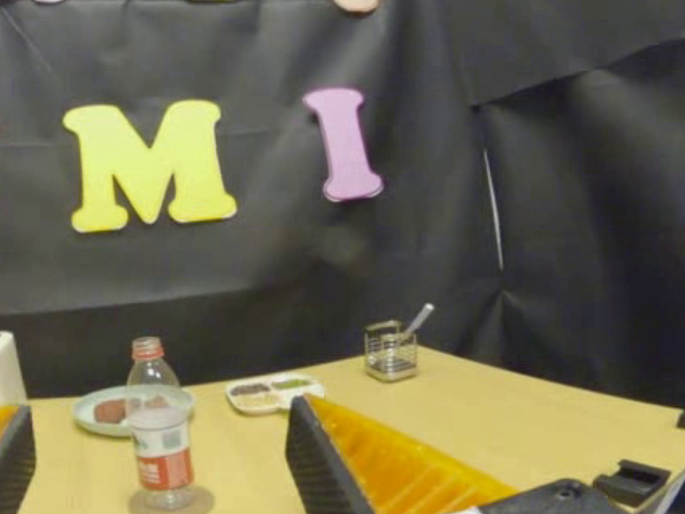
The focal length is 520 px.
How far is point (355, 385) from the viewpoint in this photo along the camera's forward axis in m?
0.918

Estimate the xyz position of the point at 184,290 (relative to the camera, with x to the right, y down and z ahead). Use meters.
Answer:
(-0.310, 0.080, 0.998)

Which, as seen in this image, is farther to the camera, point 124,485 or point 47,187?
point 47,187

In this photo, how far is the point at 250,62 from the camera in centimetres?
110.8

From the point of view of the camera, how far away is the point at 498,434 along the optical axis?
0.641 m

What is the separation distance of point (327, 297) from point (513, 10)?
933mm

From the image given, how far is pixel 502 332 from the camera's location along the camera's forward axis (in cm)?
135.5

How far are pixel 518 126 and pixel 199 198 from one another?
2.678ft

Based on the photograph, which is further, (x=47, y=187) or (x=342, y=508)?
(x=47, y=187)

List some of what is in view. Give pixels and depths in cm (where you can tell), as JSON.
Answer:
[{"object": "small tray", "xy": [273, 395], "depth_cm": 85.6}, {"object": "plate", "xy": [102, 410], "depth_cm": 75.7}, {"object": "clear glass cup", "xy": [390, 350]}, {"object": "small clear bottle", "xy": [161, 447]}]

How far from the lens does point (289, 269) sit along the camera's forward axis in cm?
110.4

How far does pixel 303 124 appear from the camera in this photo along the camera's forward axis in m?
1.136

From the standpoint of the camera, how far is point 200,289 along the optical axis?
1.014 m

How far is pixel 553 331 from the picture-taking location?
1210 mm

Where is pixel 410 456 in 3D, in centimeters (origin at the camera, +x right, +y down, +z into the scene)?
(2.1, 5.6, 11.9)

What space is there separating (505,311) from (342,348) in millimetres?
471

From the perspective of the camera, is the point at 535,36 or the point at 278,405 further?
the point at 535,36

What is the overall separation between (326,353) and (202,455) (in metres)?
0.541
